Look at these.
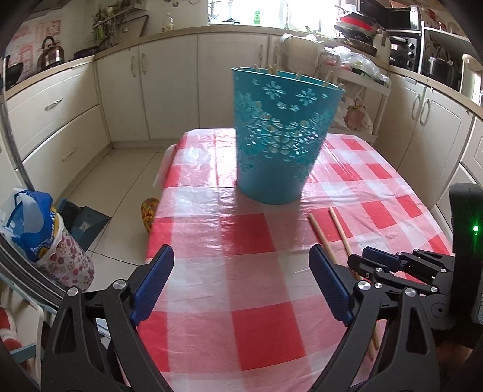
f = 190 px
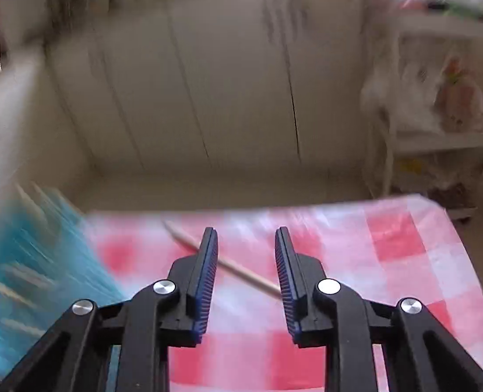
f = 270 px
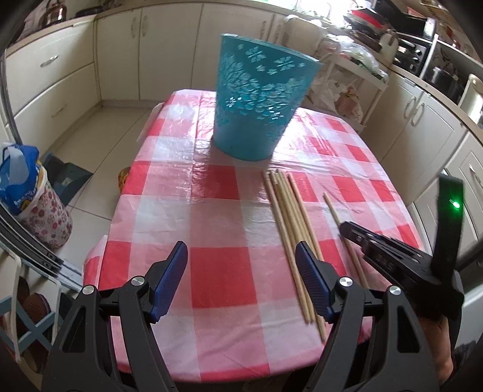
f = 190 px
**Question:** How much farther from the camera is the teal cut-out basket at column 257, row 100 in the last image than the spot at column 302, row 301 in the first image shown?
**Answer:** 1.4 inches

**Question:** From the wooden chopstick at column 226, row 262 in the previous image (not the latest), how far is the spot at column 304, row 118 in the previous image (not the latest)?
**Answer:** ~27.4 inches

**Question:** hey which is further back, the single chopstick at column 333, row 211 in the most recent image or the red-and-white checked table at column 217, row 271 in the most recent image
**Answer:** the single chopstick

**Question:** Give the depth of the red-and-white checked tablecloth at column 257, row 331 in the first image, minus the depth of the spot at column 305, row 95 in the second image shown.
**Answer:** -26.5 inches

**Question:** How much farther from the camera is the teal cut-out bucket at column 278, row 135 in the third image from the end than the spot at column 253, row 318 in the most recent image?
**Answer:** 1.6 inches

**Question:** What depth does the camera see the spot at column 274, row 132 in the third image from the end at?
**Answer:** ~6.8 inches

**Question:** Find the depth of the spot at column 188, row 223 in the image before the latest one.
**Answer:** ~13.6 inches

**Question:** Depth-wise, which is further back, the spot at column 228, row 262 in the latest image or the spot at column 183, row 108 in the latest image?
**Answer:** the spot at column 183, row 108 in the latest image

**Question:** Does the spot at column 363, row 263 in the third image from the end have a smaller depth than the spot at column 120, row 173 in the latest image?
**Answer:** yes

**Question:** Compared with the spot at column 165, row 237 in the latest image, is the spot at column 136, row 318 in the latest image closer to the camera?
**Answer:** yes

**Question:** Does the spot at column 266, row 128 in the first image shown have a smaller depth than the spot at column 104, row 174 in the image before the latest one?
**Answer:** yes

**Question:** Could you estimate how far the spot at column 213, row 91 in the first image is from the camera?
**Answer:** ~36.2 inches

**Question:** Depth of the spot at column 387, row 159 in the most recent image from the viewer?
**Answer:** ~30.1 inches

